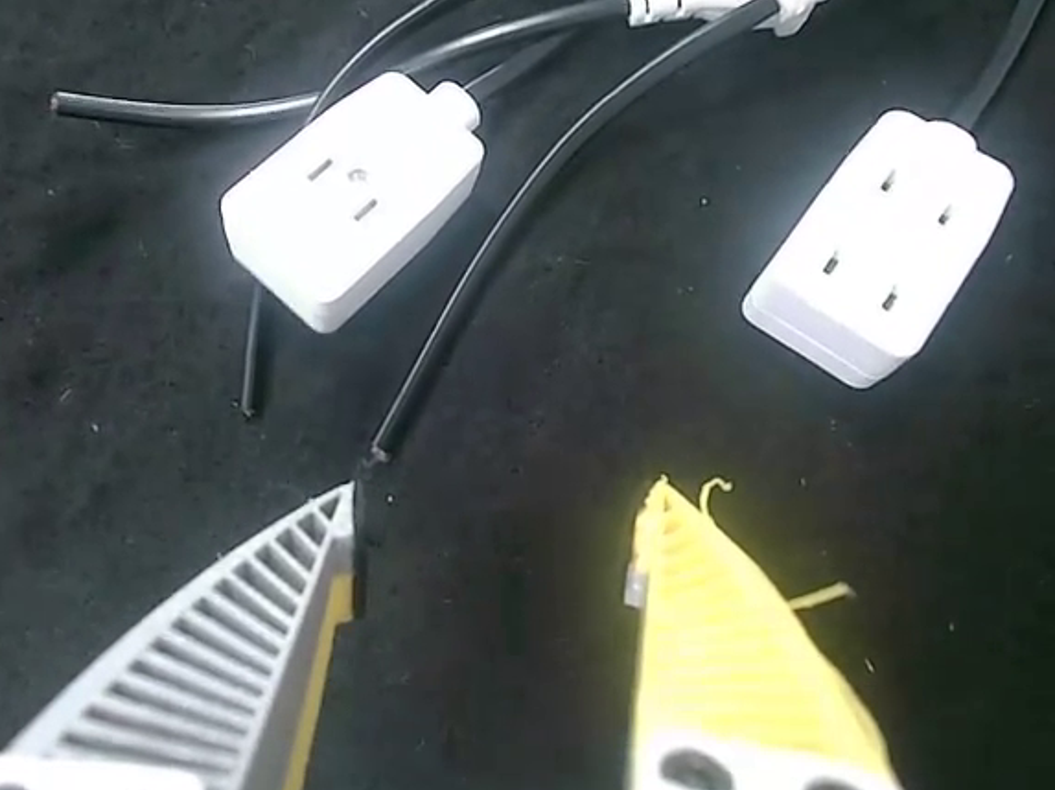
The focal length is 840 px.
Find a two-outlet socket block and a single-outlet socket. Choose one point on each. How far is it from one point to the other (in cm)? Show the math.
Two-outlet socket block: pixel (881, 243), depth ≈ 15.0 cm
Single-outlet socket: pixel (352, 197), depth ≈ 16.2 cm
Difference in the image plane ≈ 9.6 cm
Depth difference = 16.2 - 15.0 = 1.2 cm
Distance = √(difference in the image plane² + depth difference²) = √(9.6² + 1.2²) = 9.7 cm
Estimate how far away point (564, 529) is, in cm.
16.1
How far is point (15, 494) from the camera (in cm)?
17.2
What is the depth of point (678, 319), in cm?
17.0
